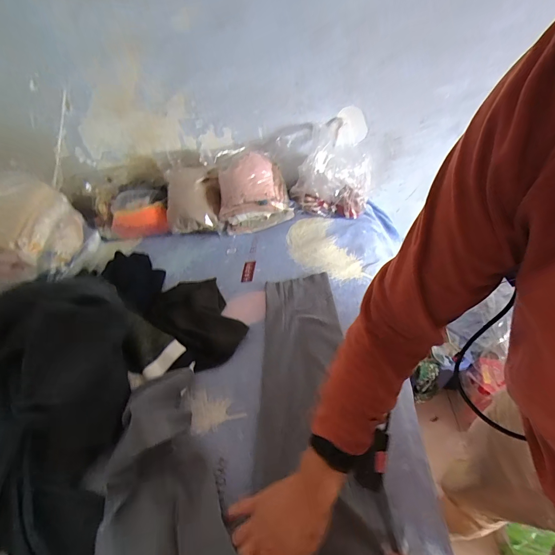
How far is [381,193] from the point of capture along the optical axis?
40.35 inches

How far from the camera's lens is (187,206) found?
901 millimetres

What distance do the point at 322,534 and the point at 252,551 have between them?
8.3 centimetres

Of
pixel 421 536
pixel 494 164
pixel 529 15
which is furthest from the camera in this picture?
pixel 529 15

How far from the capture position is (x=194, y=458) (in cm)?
51.4

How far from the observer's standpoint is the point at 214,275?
2.666 feet

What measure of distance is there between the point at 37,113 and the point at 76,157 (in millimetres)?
156

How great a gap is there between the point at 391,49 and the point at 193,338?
800mm

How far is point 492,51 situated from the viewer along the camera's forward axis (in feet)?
2.57

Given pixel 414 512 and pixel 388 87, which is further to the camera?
pixel 388 87

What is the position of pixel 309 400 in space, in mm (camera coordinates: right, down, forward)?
(55, 214, 571)

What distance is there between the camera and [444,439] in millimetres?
1143

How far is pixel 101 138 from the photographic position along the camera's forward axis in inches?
37.71

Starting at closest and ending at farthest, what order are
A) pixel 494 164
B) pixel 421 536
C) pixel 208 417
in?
pixel 494 164, pixel 421 536, pixel 208 417

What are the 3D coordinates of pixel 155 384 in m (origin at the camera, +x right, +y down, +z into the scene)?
(-0.201, 0.176, 0.544)

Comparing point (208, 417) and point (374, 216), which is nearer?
point (208, 417)

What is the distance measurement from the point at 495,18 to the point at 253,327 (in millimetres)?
885

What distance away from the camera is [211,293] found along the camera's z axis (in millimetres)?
762

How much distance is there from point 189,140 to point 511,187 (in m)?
0.97

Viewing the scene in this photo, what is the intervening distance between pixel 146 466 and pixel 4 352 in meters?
0.33

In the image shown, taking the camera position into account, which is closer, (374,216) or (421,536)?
(421,536)

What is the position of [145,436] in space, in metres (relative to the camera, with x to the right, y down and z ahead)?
(-0.191, 0.231, 0.476)

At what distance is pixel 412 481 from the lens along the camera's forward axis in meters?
0.49
